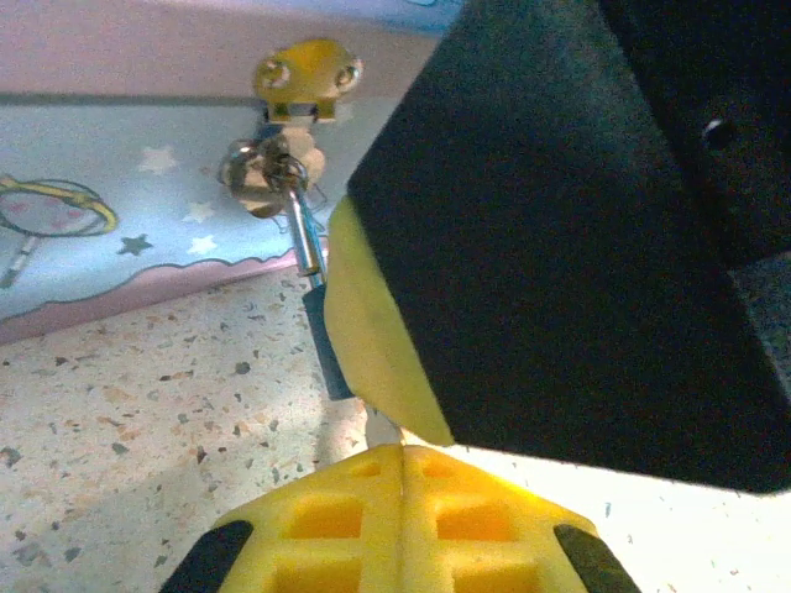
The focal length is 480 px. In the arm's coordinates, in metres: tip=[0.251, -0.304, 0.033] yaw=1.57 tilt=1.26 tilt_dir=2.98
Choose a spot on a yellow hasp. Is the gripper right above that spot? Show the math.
Yellow hasp: pixel (307, 74)
Where the gripper would land: (402, 472)
Error right in the image ≈ -0.040 m
Error up in the image ≈ 0.048 m
Image right, in the arm's axes = (cos(yaw), sin(yaw)) = (cos(1.57), sin(1.57)) = (0.001, 1.000)
Image up, in the arm's axes = (-sin(yaw), cos(yaw)) = (-1.000, 0.001)
Move = error right × image right + error up × image up = -0.040 × (0.001, 1.000) + 0.048 × (-1.000, 0.001) = (-0.048, -0.040) m
New position = tip + move = (0.251, -0.304) + (-0.048, -0.040) = (0.203, -0.344) m
Length of the move = √((-0.048)² + (-0.040)²) = 0.062 m
Lined up (within 0.02 m)? 0.062 ≥ 0.02, so no
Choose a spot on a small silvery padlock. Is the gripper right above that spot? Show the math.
Small silvery padlock: pixel (262, 167)
Where the gripper would land: (402, 472)
Error right in the image ≈ -0.043 m
Error up in the image ≈ 0.045 m
Image right, in the arm's axes = (cos(yaw), sin(yaw)) = (cos(1.57), sin(1.57)) = (0.001, 1.000)
Image up, in the arm's axes = (-sin(yaw), cos(yaw)) = (-1.000, 0.001)
Move = error right × image right + error up × image up = -0.043 × (0.001, 1.000) + 0.045 × (-1.000, 0.001) = (-0.045, -0.043) m
New position = tip + move = (0.251, -0.304) + (-0.045, -0.043) = (0.206, -0.347) m
Length of the move = √((-0.045)² + (-0.043)²) = 0.062 m
Lined up (within 0.02 m)? 0.062 ≥ 0.02, so no
